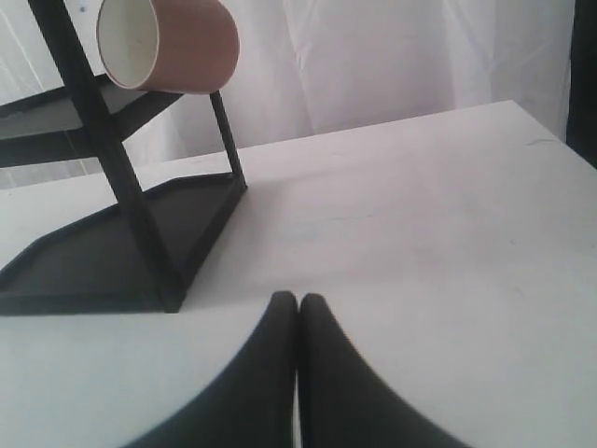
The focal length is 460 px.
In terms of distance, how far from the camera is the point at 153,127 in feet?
2.892

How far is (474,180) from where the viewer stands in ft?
1.700

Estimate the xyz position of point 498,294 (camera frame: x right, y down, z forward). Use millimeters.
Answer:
(157, 70, 361)

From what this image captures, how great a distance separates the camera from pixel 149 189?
67.3 centimetres

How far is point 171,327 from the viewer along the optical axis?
0.415 m

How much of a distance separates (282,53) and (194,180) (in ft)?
0.939

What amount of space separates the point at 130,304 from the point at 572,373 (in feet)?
1.211

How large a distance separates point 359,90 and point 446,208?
0.392 metres

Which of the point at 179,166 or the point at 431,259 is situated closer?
the point at 431,259

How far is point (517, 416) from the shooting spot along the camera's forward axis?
0.273 meters

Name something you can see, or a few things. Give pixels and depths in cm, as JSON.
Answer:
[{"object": "mug", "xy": [173, 42], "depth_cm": 35.2}]

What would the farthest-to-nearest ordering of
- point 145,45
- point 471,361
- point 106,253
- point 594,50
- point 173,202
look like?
point 594,50 → point 173,202 → point 106,253 → point 145,45 → point 471,361

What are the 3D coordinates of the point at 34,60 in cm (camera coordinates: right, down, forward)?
(-47.8, -26.2, 84.3)

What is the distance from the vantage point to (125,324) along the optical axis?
43.4 cm

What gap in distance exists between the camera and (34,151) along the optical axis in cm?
36.7

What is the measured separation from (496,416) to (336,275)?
0.181 m

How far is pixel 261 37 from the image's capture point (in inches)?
30.34

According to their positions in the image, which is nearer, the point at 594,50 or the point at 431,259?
the point at 431,259
